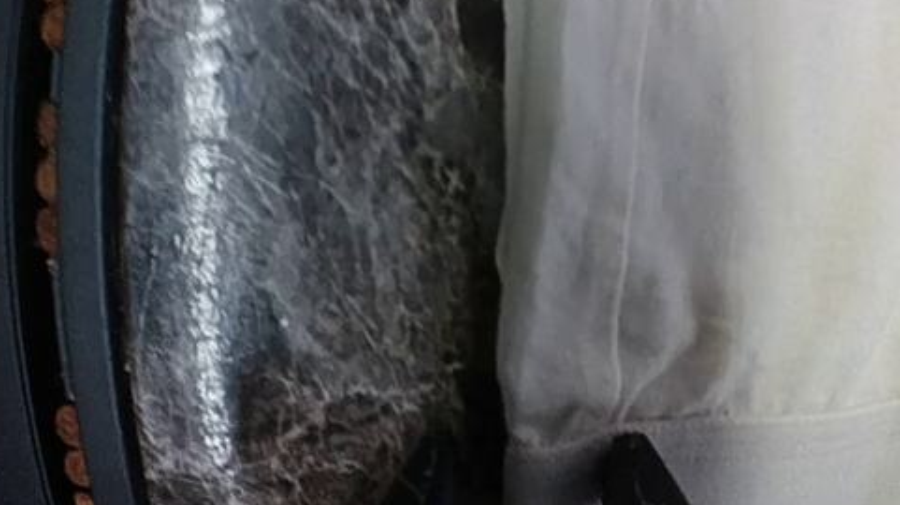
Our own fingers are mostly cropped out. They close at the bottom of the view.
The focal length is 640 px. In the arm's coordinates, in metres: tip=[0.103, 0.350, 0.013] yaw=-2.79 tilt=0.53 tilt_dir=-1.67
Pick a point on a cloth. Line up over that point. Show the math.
Cloth: pixel (818, 15)
Where the gripper would land: (527, 491)
Error right in the picture: about 0.051 m
Error up in the picture: about 0.077 m
Picture right, in the arm's axes = (cos(yaw), sin(yaw)) = (cos(-2.79), sin(-2.79)) = (-0.939, -0.344)
Picture up, in the arm's axes = (-sin(yaw), cos(yaw)) = (0.344, -0.939)
Move = error right * picture right + error up * picture up = 0.051 * (-0.939, -0.344) + 0.077 * (0.344, -0.939) = (-0.021, -0.090) m
Target = tip + move = (0.103, 0.350) + (-0.021, -0.090) = (0.082, 0.260) m
Distance to move = sqrt((-0.021)^2 + (-0.090)^2) = 0.092 m
Already lined up (within 0.02 m)? 0.092 >= 0.02, so no
